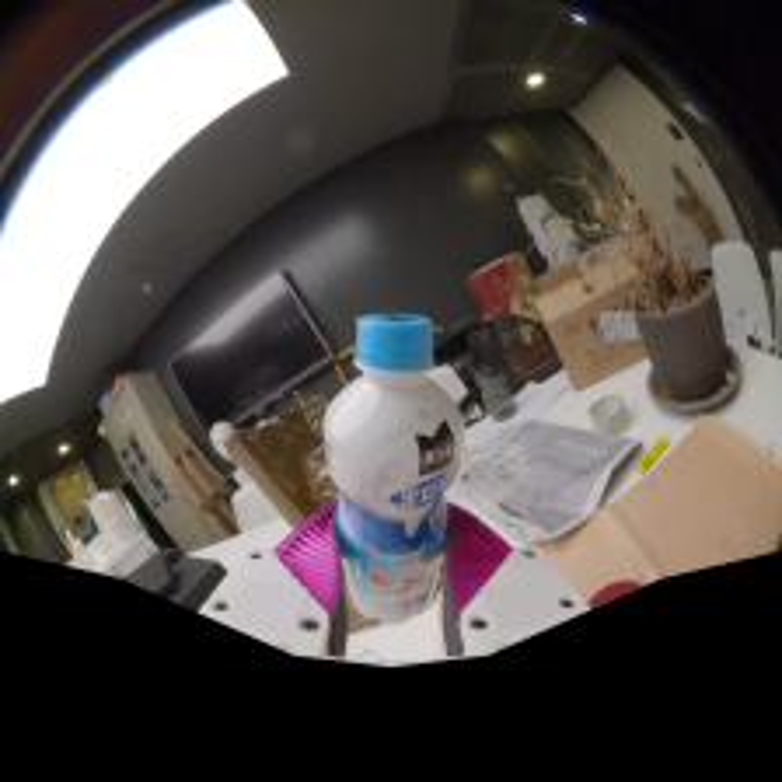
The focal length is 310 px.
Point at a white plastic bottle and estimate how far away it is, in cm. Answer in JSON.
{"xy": [392, 473], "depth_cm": 9.0}
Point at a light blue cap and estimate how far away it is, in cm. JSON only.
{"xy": [396, 343], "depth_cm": 8.9}
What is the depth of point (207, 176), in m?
1.279
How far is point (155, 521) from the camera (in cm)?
300.2
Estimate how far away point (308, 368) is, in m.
2.394
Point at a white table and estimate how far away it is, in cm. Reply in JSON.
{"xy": [626, 473], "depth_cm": 38.6}
